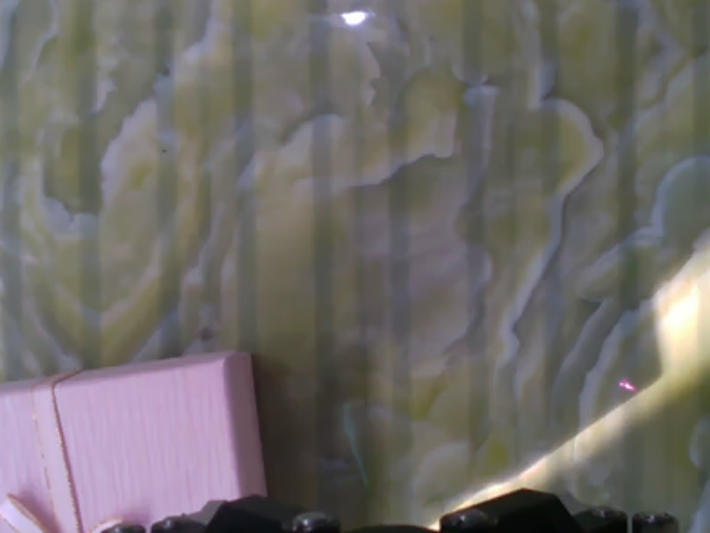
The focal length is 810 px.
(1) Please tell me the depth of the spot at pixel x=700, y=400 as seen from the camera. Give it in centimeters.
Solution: It's about 41.9 centimeters away.
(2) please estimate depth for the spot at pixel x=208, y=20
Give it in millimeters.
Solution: About 431 millimeters.
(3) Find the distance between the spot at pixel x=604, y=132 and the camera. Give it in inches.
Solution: Around 16.6 inches.
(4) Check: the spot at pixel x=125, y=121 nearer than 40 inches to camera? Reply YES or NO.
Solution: YES
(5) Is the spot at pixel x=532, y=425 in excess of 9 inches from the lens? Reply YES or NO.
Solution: YES
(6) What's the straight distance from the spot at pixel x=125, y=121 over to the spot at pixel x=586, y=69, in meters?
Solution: Around 0.242 meters, point to point.
